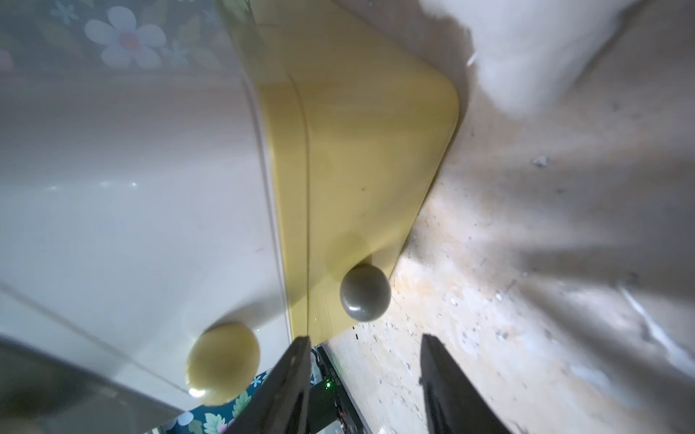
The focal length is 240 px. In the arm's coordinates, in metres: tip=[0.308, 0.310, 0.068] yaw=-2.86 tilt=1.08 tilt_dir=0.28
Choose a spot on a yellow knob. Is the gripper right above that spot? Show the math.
Yellow knob: at (224, 362)
Spot straight below the gripper: (462, 298)
Offset right in the picture ≈ -0.027 m
Offset up in the picture ≈ -0.011 m
Picture right, in the arm's axes = (cos(yaw), sin(yaw)) = (cos(-2.86), sin(-2.86)) = (-0.961, -0.278)
Picture up, in the arm's axes = (-sin(yaw), cos(yaw)) = (0.278, -0.961)
Move = offset right * picture right + offset up * picture up = -0.027 * (-0.961, -0.278) + (-0.011) * (0.278, -0.961) = (0.023, 0.018) m
Target = tip + move = (0.308, 0.310) + (0.023, 0.018) = (0.331, 0.328) m
Distance to move = sqrt(0.023^2 + 0.018^2) = 0.029 m
Lined up (within 0.02 m)? 0.029 >= 0.02, so no
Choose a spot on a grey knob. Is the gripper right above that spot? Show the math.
Grey knob: at (365, 292)
Spot straight below the gripper: (462, 298)
Offset right in the picture ≈ -0.024 m
Offset up in the picture ≈ 0.001 m
Picture right, in the arm's axes = (cos(yaw), sin(yaw)) = (cos(-2.86), sin(-2.86)) = (-0.961, -0.278)
Picture up, in the arm's axes = (-sin(yaw), cos(yaw)) = (0.278, -0.961)
Move = offset right * picture right + offset up * picture up = -0.024 * (-0.961, -0.278) + 0.001 * (0.278, -0.961) = (0.023, 0.006) m
Target = tip + move = (0.308, 0.310) + (0.023, 0.006) = (0.331, 0.316) m
Distance to move = sqrt(0.023^2 + 0.006^2) = 0.024 m
Lined up (within 0.02 m)? 0.024 >= 0.02, so no
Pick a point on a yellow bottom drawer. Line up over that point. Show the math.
Yellow bottom drawer: at (357, 169)
Spot straight below the gripper: (462, 298)
Offset right in the picture ≈ -0.014 m
Offset up in the picture ≈ 0.063 m
Picture right, in the arm's axes = (cos(yaw), sin(yaw)) = (cos(-2.86), sin(-2.86)) = (-0.961, -0.278)
Picture up, in the arm's axes = (-sin(yaw), cos(yaw)) = (0.278, -0.961)
Move = offset right * picture right + offset up * picture up = -0.014 * (-0.961, -0.278) + 0.063 * (0.278, -0.961) = (0.031, -0.057) m
Target = tip + move = (0.308, 0.310) + (0.031, -0.057) = (0.339, 0.253) m
Distance to move = sqrt(0.031^2 + (-0.057)^2) = 0.065 m
Lined up before moving (within 0.02 m)? 0.065 >= 0.02, so no
